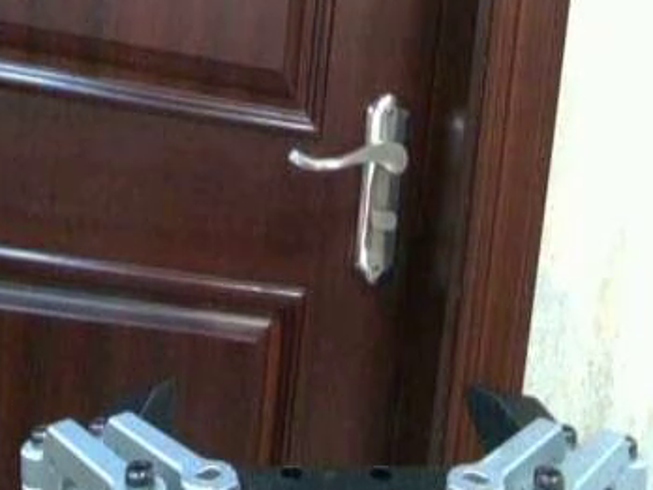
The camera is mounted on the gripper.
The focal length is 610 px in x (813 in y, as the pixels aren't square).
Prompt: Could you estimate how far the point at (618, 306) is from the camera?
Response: The point at (618, 306) sits 23.6 inches from the camera.

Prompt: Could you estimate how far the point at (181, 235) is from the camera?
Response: The point at (181, 235) sits 24.4 inches from the camera.

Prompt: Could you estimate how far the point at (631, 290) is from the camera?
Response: The point at (631, 290) sits 23.6 inches from the camera.

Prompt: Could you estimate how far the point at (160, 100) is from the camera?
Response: The point at (160, 100) sits 23.7 inches from the camera.

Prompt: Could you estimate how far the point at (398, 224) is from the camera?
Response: The point at (398, 224) sits 25.6 inches from the camera.

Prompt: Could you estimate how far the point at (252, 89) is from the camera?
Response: The point at (252, 89) sits 24.3 inches from the camera.

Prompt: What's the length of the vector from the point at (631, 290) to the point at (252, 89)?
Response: The straight-line distance between the point at (631, 290) and the point at (252, 89) is 15.6 inches.

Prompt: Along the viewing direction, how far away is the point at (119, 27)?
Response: The distance from the camera to the point at (119, 27) is 23.1 inches.

